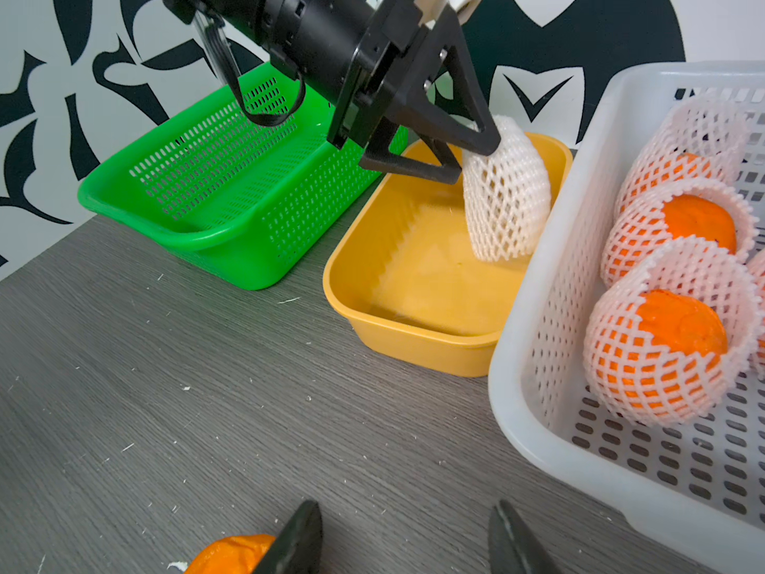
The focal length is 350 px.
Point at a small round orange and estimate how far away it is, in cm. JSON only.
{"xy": [696, 217], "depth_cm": 22.3}
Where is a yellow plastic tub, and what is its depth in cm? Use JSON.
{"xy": [424, 302], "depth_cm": 31.9}
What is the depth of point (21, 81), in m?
0.49
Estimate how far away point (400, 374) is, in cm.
28.4
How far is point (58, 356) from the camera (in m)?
0.37
